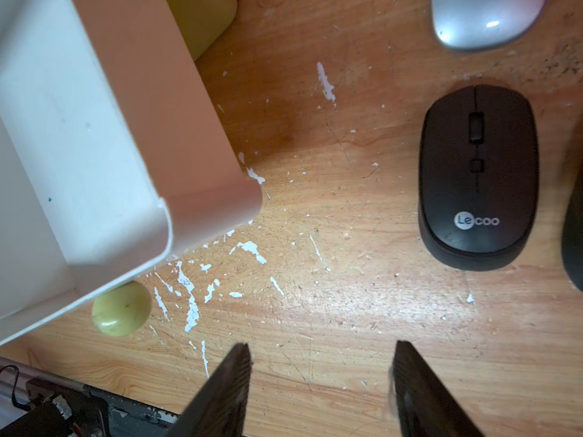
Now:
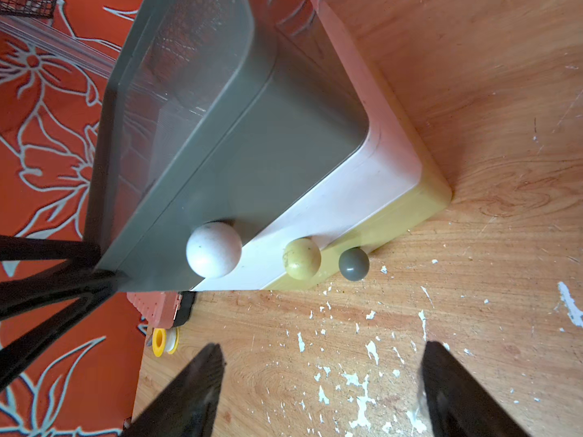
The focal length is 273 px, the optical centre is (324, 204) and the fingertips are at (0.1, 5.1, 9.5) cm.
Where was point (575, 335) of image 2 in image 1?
[327, 108]
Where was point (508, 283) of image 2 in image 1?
[282, 77]
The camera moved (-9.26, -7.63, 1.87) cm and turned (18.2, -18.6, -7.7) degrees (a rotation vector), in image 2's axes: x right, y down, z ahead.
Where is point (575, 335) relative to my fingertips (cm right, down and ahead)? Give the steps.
Match in image 1: (327, 108)
Lens distortion: small
Without the rotation = (327, 108) rotated by (-18.2, 18.6, 7.7) degrees = (424, 203)
Disparity in x = 424 − 575 = -151 px
Pixels from centre = 424 − 324 = 100 px
Depth = (focal length × move right − pixels from centre × move ahead) ÷ disparity = (273 × (-9.26) − 100 × 1.87) ÷ (-151) = (-2527.98 − 187) ÷ (-151) = -2714.98 ÷ (-151) = 18.0 cm
Right of the camera ≈ 16.6 cm
Down from the camera ≈ 8.1 cm
Offset = (right, down, depth) − fingertips = (16.6, 8.1, 18.0) − (0.1, 5.1, 9.5) = (16.5, 3.0, 8.5) cm
Between the fingers? no
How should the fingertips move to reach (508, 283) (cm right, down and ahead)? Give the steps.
Match in image 1: (282, 77)
Lens distortion: small
Without the rotation = (282, 77) rotated by (-18.2, 18.6, 7.7) degrees = (382, 173)
Disparity in x = 382 − 508 = -126 px
Pixels from centre = 382 − 324 = 58 px
Depth = (focal length × move right − pixels from centre × move ahead) ÷ disparity = (273 × (-9.26) − 58 × 1.87) ÷ (-126) = (-2527.98 − 108.46) ÷ (-126) = -2636.44 ÷ (-126) = 20.9 cm
Right of the camera ≈ 14.1 cm
Down from the camera ≈ 5.7 cm
Offset = (right, down, depth) − fingertips = (14.1, 5.7, 20.9) − (0.1, 5.1, 9.5) = (14.0, 0.6, 11.4) cm
Between the fingers? no
